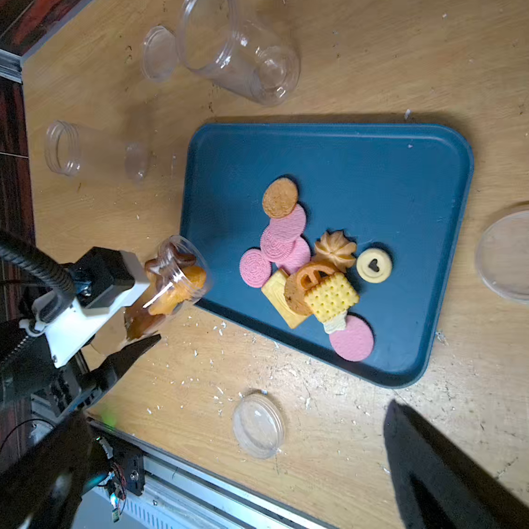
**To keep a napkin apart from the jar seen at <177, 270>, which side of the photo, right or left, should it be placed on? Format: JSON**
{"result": "right"}

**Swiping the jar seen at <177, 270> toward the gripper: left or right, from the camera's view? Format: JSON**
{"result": "right"}

